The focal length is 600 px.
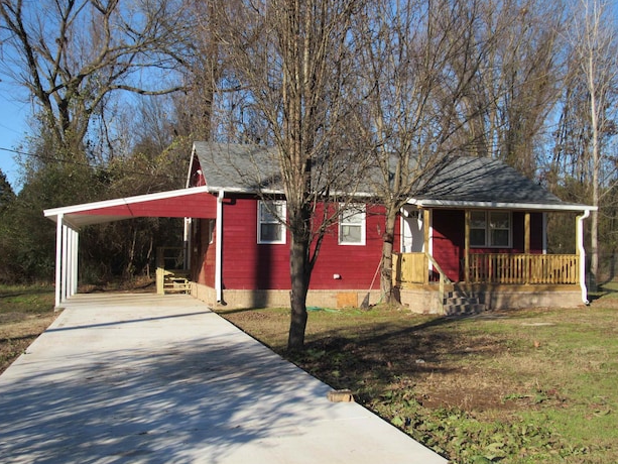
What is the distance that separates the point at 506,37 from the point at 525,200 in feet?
30.3

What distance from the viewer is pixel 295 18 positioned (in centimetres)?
811

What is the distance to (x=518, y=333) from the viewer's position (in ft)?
37.6

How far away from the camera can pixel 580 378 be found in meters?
7.47

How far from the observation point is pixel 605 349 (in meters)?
9.62

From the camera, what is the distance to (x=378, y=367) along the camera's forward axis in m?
8.12

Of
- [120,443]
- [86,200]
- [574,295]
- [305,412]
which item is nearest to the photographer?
[120,443]

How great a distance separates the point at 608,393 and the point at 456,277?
1106cm

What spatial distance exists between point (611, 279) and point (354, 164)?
26380 mm

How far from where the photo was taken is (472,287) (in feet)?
52.7

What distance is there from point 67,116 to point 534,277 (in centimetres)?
2527

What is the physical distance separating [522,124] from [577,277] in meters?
16.1

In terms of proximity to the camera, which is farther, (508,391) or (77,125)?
(77,125)

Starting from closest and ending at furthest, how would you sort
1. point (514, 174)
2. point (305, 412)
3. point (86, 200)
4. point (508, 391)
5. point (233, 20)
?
point (305, 412) → point (508, 391) → point (233, 20) → point (514, 174) → point (86, 200)

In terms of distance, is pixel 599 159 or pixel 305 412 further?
pixel 599 159

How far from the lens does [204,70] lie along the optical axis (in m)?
9.58

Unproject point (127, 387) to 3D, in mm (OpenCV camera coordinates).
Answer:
(-2044, 1755, 6732)

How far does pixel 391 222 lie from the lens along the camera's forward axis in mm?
15976

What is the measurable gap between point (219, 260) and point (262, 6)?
8.89m

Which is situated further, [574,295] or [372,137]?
[574,295]

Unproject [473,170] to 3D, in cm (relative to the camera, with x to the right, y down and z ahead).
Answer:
(546, -203, 1979)

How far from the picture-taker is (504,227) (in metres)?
18.5

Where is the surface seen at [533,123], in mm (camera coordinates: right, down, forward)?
(12039, -5803, 31856)
